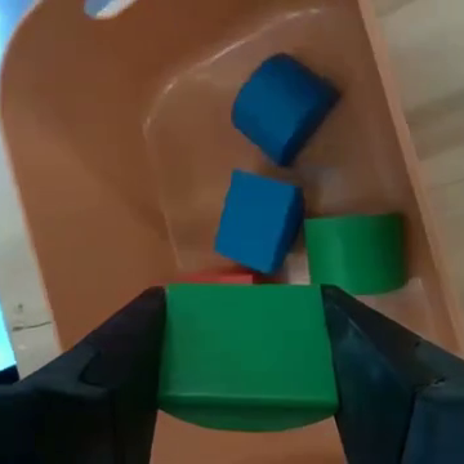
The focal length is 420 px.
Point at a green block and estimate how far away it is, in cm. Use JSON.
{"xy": [355, 251], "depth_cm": 15.6}
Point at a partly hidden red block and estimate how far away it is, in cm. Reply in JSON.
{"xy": [218, 273], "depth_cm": 20.8}
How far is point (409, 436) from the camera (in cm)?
6.4
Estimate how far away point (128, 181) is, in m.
0.210
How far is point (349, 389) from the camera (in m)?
0.082
